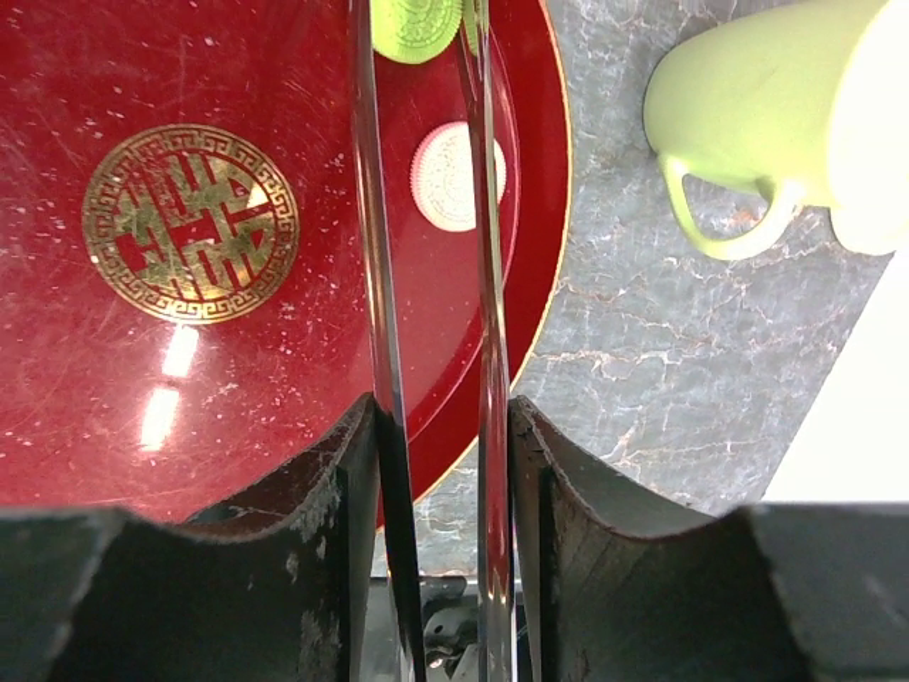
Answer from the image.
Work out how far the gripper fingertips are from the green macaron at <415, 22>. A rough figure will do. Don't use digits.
fourteen centimetres

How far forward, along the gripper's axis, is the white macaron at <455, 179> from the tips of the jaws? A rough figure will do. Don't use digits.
twelve centimetres

